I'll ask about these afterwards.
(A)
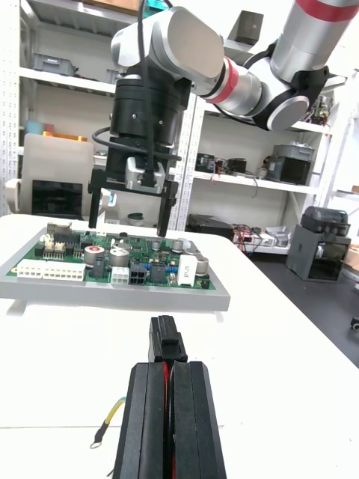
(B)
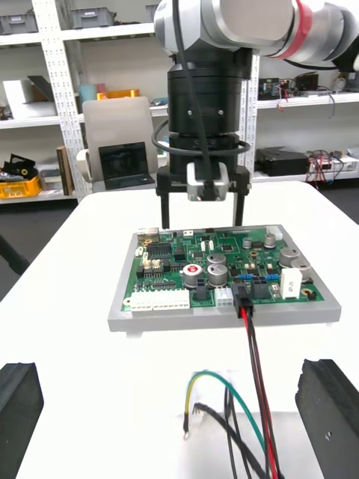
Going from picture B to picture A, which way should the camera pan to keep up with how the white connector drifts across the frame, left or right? left
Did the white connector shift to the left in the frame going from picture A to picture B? no
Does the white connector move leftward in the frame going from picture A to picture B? no
